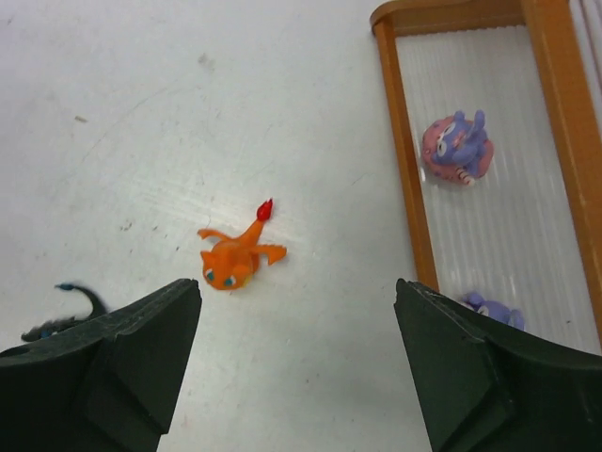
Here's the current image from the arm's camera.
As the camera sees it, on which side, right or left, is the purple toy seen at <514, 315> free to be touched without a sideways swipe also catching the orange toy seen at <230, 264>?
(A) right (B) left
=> A
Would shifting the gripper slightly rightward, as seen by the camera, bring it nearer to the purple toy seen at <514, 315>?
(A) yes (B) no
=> A
